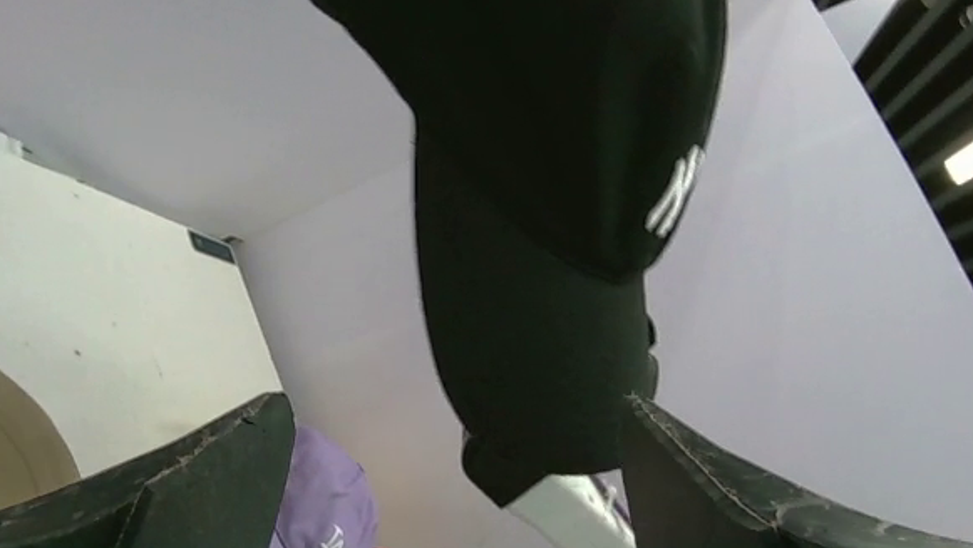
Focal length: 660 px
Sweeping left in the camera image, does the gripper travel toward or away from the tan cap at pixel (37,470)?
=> Toward.
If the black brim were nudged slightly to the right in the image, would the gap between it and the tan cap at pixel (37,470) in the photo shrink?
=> No.
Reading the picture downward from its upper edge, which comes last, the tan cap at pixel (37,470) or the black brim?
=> The tan cap.
